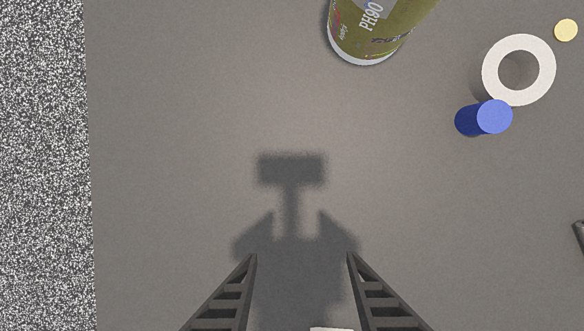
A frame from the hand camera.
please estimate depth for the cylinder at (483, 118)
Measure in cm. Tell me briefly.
The camera sees the cylinder at (483, 118) at a depth of 20.3 centimeters.
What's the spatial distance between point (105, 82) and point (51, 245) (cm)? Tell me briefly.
The real-world distance between point (105, 82) and point (51, 245) is approximately 106.8 centimeters.
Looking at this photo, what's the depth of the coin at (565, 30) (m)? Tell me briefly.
Seen from the camera, the coin at (565, 30) lies at a depth of 0.222 meters.
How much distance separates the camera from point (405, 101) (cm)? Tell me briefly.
The estimated depth of point (405, 101) from the camera is 23.7 centimeters.
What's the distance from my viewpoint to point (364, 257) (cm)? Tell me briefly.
Along the camera's viewing axis, point (364, 257) is 25.1 centimeters out.
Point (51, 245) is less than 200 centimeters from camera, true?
yep
